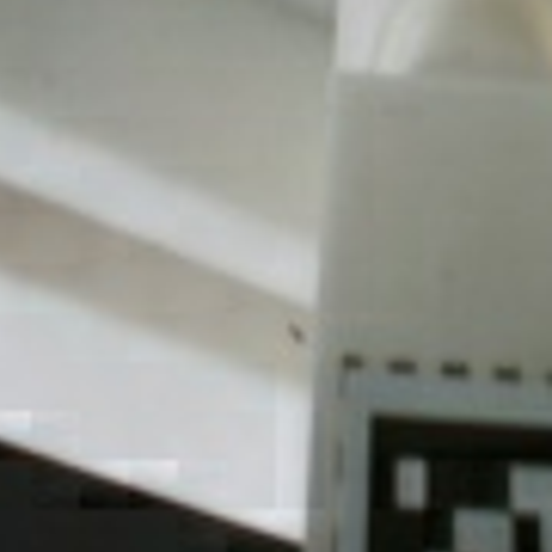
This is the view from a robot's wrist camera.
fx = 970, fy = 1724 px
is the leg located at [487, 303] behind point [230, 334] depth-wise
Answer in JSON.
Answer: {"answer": false}
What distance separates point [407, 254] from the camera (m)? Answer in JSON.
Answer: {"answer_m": 0.092}
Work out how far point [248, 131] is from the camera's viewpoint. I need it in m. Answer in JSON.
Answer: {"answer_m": 0.133}
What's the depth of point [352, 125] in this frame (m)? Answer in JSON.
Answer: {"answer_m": 0.097}
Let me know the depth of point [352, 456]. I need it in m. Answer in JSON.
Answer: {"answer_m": 0.086}
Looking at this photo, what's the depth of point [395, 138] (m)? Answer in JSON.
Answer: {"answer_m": 0.096}
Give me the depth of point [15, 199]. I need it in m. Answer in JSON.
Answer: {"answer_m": 0.136}
